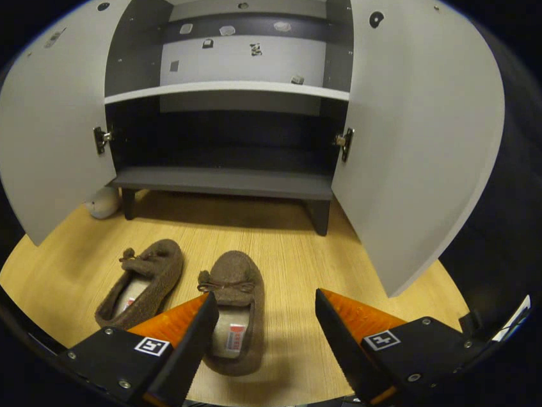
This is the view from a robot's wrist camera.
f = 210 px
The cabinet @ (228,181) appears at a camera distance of 14.6 in.
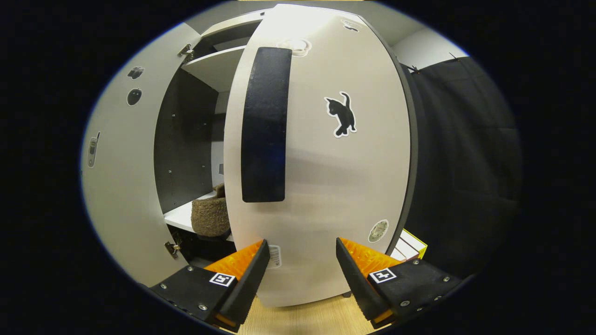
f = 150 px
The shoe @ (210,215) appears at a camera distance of 6.6 in.
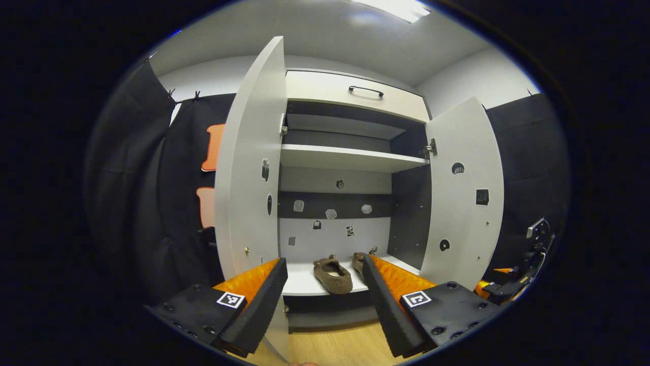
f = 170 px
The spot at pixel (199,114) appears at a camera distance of 27.8 in.
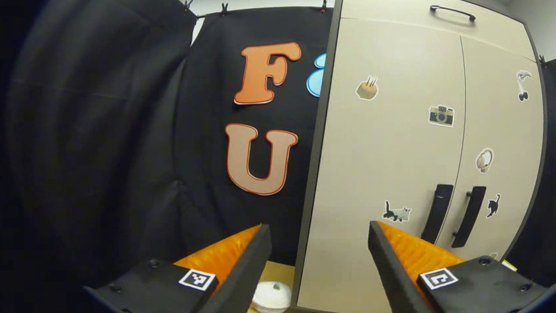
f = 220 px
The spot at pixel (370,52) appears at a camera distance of 13.0 in.
